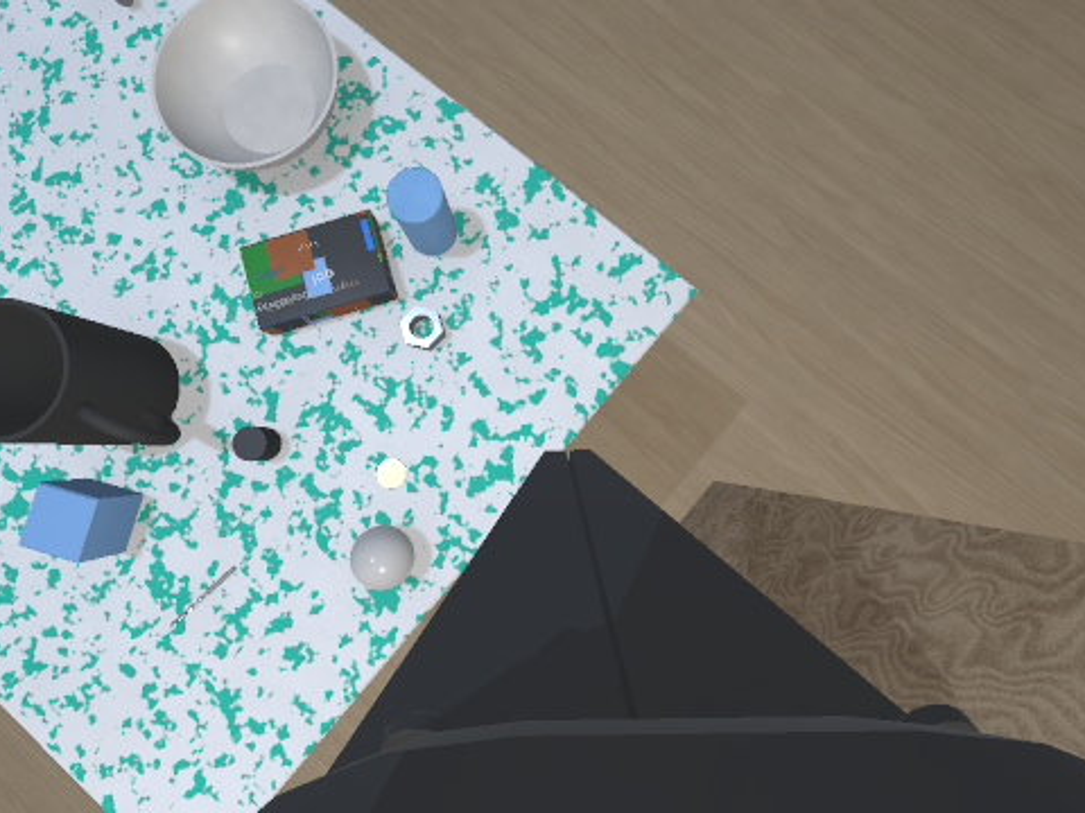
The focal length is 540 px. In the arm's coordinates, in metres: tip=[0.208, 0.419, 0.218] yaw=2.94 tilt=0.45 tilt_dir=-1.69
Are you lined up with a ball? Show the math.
Ball: at (383, 556)
Where the gripper would land: (549, 459)
Offset right in the image ≈ -0.101 m
Offset up in the image ≈ -0.055 m
Image right, in the arm's axes = (cos(yaw), sin(yaw)) = (cos(2.94), sin(2.94)) = (-0.980, 0.200)
Image up, in the arm's axes = (-sin(yaw), cos(yaw)) = (-0.200, -0.980)
Move = offset right · image right + offset up · image up = -0.101 · (-0.980, 0.200) + (-0.055) · (-0.200, -0.980) = (0.110, 0.034) m
Goal = tip + move = (0.208, 0.419) + (0.110, 0.034) = (0.318, 0.453) m
Distance to move = √(0.110² + 0.034²) = 0.115 m
Lined up (within 0.02 m)? 0.115 ≥ 0.02, so no
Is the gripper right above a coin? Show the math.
Coin: at (392, 473)
Where the gripper would land: (549, 459)
Offset right in the image ≈ -0.106 m
Offset up in the image ≈ -0.007 m
Image right, in the arm's axes = (cos(yaw), sin(yaw)) = (cos(2.94), sin(2.94)) = (-0.980, 0.200)
Image up, in the arm's axes = (-sin(yaw), cos(yaw)) = (-0.200, -0.980)
Move = offset right · image right + offset up · image up = -0.106 · (-0.980, 0.200) + (-0.007) · (-0.200, -0.980) = (0.105, -0.014) m
Goal = tip + move = (0.208, 0.419) + (0.105, -0.014) = (0.313, 0.405) m
Distance to move = √(0.105² + (-0.014)²) = 0.106 m
Lined up (within 0.02 m)? 0.106 ≥ 0.02, so no
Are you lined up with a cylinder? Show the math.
Cylinder: at (421, 211)
Where the gripper would land: (549, 459)
Offset right in the image ≈ -0.073 m
Offset up in the image ≈ 0.149 m
Image right, in the arm's axes = (cos(yaw), sin(yaw)) = (cos(2.94), sin(2.94)) = (-0.980, 0.200)
Image up, in the arm's axes = (-sin(yaw), cos(yaw)) = (-0.200, -0.980)
Move = offset right · image right + offset up · image up = -0.073 · (-0.980, 0.200) + 0.149 · (-0.200, -0.980) = (0.042, -0.161) m
Goal = tip + move = (0.208, 0.419) + (0.042, -0.161) = (0.250, 0.258) m
Distance to move = √(0.042² + (-0.161)²) = 0.166 m
Lined up (within 0.02 m)? 0.166 ≥ 0.02, so no
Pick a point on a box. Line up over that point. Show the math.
Box: at (319, 274)
Where the gripper would land: (549, 459)
Offset right in the image ≈ -0.150 m
Offset up in the image ≈ 0.125 m
Image right, in the arm's axes = (cos(yaw), sin(yaw)) = (cos(2.94), sin(2.94)) = (-0.980, 0.200)
Image up, in the arm's axes = (-sin(yaw), cos(yaw)) = (-0.200, -0.980)
Move = offset right · image right + offset up · image up = -0.150 · (-0.980, 0.200) + 0.125 · (-0.200, -0.980) = (0.122, -0.152) m
Goal = tip + move = (0.208, 0.419) + (0.122, -0.152) = (0.330, 0.267) m
Distance to move = √(0.122² + (-0.152)²) = 0.195 m
Already lined up (within 0.02 m)? 0.195 ≥ 0.02, so no
